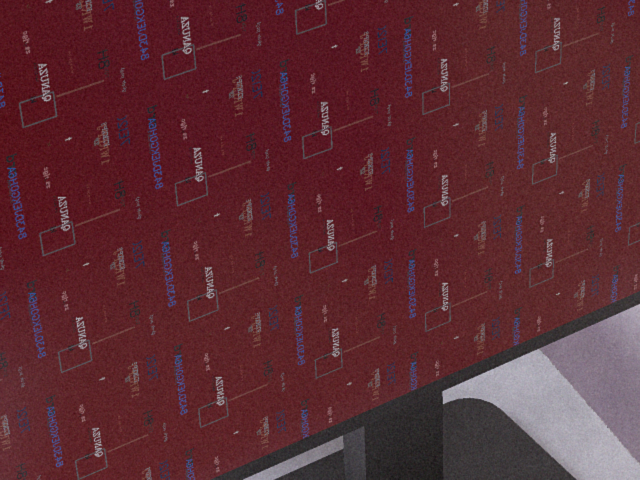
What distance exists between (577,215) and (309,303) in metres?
0.18

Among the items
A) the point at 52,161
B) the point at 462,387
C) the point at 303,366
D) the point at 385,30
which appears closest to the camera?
the point at 52,161

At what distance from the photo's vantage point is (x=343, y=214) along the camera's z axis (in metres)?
1.02

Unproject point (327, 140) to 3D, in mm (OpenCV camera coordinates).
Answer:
(4, -51, 987)

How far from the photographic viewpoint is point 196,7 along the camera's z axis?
90.3 centimetres

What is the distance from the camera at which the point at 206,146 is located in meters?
0.95

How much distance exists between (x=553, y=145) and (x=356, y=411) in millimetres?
186

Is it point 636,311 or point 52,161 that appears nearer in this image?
point 52,161

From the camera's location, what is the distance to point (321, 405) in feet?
3.55

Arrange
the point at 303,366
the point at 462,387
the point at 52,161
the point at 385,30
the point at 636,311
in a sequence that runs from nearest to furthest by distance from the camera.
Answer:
the point at 52,161 → the point at 385,30 → the point at 303,366 → the point at 462,387 → the point at 636,311

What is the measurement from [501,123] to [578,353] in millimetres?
714

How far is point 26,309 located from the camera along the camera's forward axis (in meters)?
0.94

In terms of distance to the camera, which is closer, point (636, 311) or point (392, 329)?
point (392, 329)

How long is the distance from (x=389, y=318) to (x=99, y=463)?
0.18m

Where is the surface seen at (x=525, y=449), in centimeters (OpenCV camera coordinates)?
(13.1, 13.4, 123.9)

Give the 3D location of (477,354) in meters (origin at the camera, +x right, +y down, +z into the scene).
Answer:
(0.092, 0.067, 1.133)

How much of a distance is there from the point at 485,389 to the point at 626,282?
16.7 cm

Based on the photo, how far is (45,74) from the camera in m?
0.88

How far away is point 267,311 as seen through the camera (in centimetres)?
102.5

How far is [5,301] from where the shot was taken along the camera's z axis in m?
0.93

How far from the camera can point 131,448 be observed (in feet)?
3.35

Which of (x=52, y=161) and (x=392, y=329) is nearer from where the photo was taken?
(x=52, y=161)

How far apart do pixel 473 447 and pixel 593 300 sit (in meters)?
0.14
